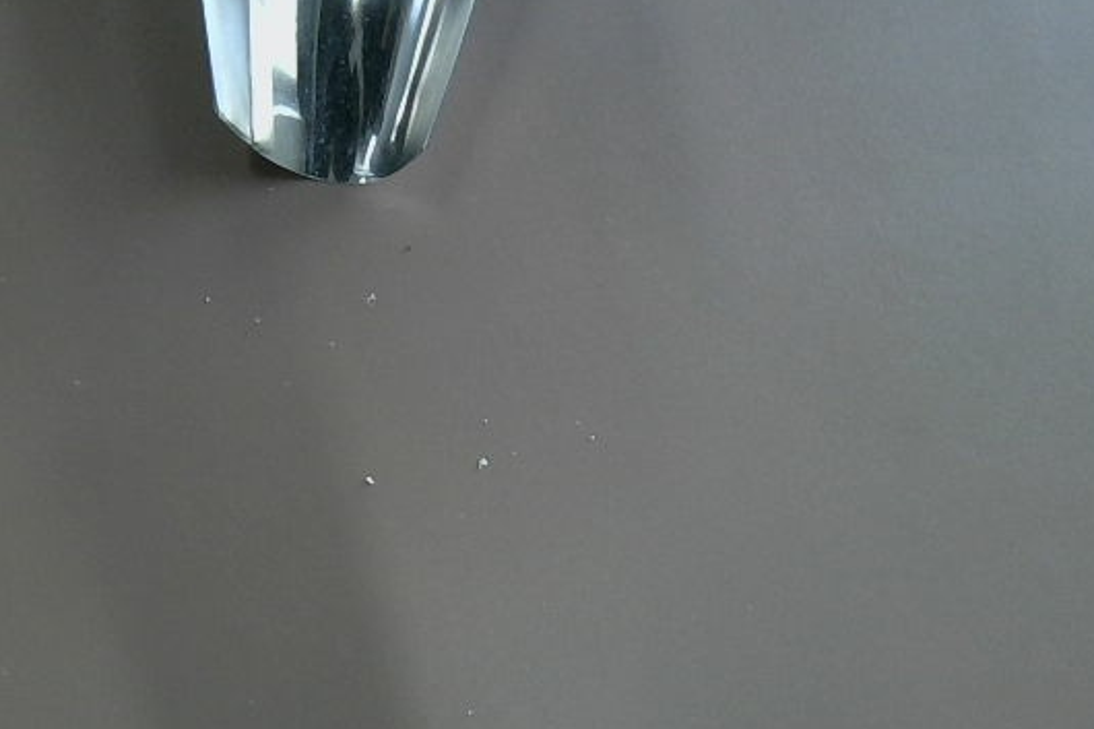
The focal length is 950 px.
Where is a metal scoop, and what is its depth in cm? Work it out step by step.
Pixel: (341, 19)
Endpoints: (205, 28), (467, 28)
Size in pixels = 467 - 205 = 262 px
True size ≈ 8.1 cm
Distance from the camera = focal length × true size / size in pixels = 950 × 8.1 / 262 = 29.4 cm
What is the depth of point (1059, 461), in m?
0.318
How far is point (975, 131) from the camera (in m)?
0.313
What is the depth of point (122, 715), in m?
0.337
